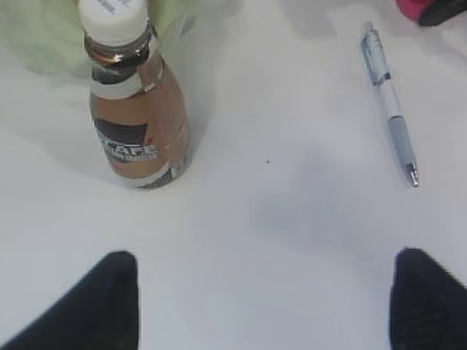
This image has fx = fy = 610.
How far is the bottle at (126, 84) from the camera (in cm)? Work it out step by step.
Physical span ≈ 4.7 cm
Edge pixels: (91, 96), (170, 70)
Span in pixels = √((170 − 91)² + (96 − 70)²) = 83 px
Distance from the camera = focal length × physical span ÷ span in pixels = 610 × 4.7 ÷ 83 = 34.5 cm
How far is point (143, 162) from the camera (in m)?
0.386
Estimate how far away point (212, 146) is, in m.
0.446
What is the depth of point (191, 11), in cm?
46.1
